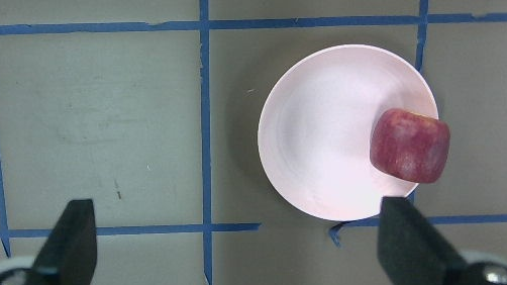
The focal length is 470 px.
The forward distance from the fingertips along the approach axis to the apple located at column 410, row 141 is 30.6 centimetres.
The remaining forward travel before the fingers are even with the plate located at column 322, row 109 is 37.2 centimetres.
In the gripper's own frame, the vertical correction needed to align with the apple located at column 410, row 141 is 7.1 centimetres down.
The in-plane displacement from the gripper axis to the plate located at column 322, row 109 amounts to 11.5 centimetres right and 5.4 centimetres down.
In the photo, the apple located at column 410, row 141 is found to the right of the gripper.
